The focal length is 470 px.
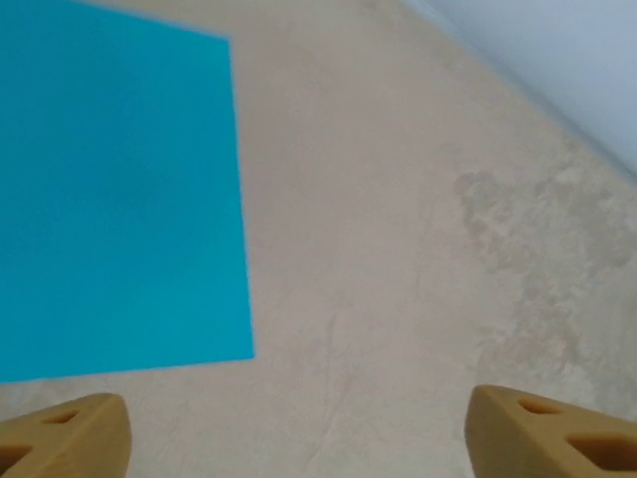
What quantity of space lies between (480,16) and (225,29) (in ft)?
1.005

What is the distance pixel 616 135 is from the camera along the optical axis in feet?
1.914

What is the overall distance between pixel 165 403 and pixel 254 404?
0.045 metres

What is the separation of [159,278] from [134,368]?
0.044m

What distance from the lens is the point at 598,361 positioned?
0.408m

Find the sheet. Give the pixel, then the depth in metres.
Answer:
(67,183), 0.215 metres

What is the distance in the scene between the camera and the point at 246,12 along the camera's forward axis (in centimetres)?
30.5

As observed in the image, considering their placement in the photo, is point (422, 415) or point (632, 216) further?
point (632, 216)

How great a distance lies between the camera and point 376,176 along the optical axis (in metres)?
0.327

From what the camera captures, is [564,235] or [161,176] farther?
[564,235]

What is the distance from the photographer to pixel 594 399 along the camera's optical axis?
1.283 feet

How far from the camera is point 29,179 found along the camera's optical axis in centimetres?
20.6

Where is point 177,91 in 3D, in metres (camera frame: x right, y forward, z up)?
(-0.080, 0.260, 0.084)

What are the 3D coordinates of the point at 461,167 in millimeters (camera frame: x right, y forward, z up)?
(114, 382, 58)

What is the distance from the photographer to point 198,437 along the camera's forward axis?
8.50 inches

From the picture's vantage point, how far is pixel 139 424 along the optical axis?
0.204m

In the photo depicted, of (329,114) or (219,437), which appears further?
(329,114)

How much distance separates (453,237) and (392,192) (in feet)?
0.200
